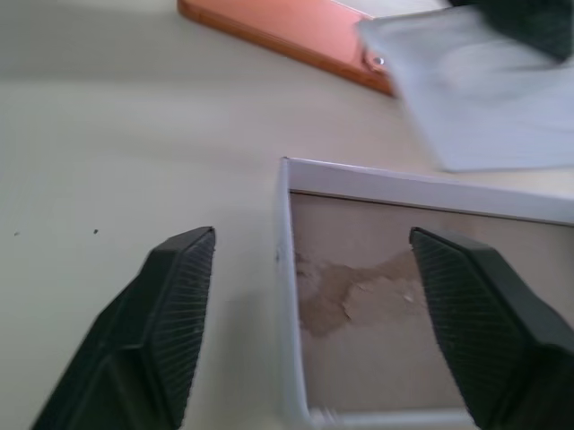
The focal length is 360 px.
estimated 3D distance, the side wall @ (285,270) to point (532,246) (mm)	141
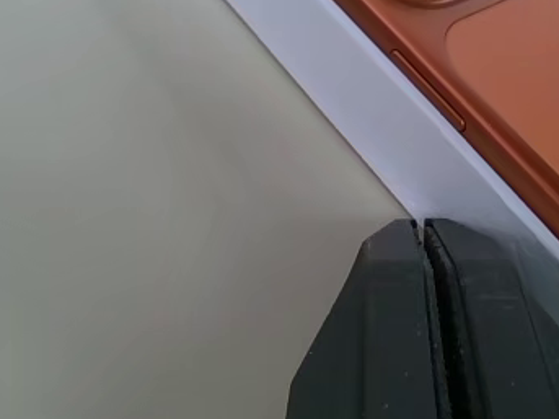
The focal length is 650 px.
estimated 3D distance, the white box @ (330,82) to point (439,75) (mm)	21
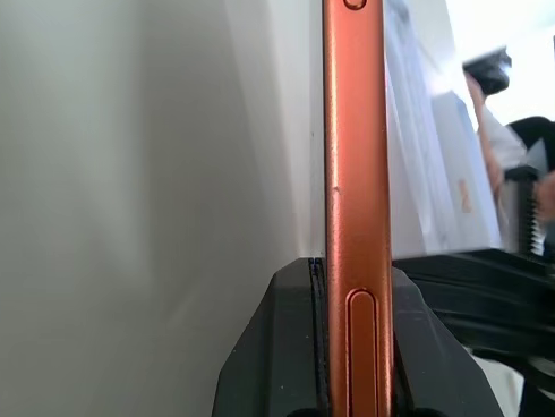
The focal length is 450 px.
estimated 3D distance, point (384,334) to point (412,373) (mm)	8
